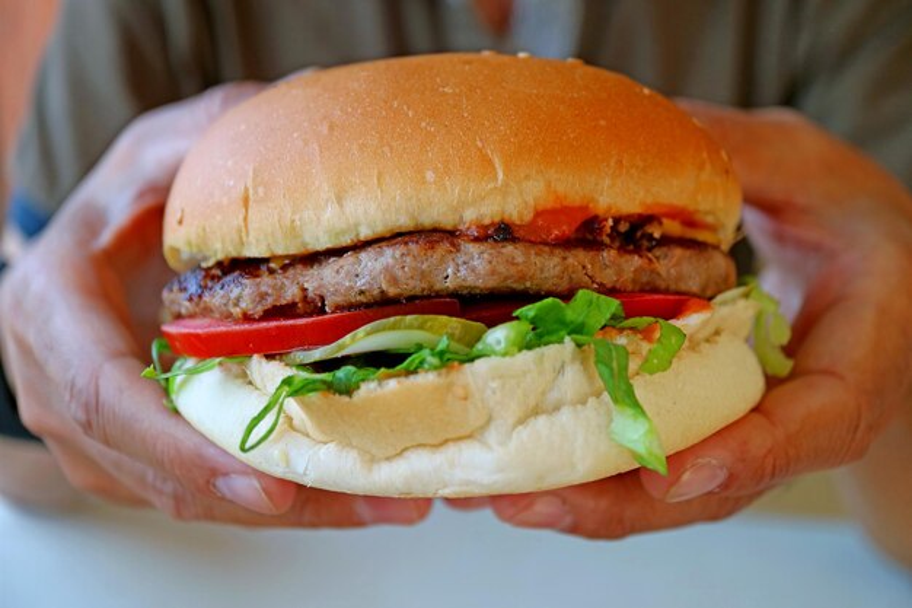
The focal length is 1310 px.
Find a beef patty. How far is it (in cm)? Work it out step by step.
Pixel: (439, 276)
Opposite edges: (163, 293), (732, 263)
Size in pixels = sqrt((732 - 163)^2 + (293 - 263)^2) = 570 px
Actual size: about 10.9 cm
Distance = focal length * actual size / size in pixels = 1310 * 10.9 / 570 = 25.1 cm
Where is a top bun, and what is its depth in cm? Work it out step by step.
Pixel: (440, 158)
Opposite edges: (178, 175), (711, 140)
Size in pixels = sqrt((711 - 178)^2 + (175 - 140)^2) = 534 px
Actual size: about 10.3 cm
Distance = focal length * actual size / size in pixels = 1310 * 10.3 / 534 = 25.3 cm
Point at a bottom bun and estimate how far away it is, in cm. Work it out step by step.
Pixel: (472, 419)
Opposite edges: (201, 432), (756, 401)
Size in pixels = sqrt((756 - 201)^2 + (432 - 401)^2) = 556 px
Actual size: about 10.2 cm
Distance = focal length * actual size / size in pixels = 1310 * 10.2 / 556 = 24.0 cm
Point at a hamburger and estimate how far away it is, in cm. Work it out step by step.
Pixel: (458, 277)
Opposite edges: (178, 277), (772, 304)
Size in pixels = sqrt((772 - 178)^2 + (304 - 277)^2) = 595 px
Actual size: about 11.3 cm
Distance = focal length * actual size / size in pixels = 1310 * 11.3 / 595 = 24.9 cm
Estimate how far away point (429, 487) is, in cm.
24.1
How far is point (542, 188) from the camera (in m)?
0.244
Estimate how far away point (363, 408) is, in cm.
23.8
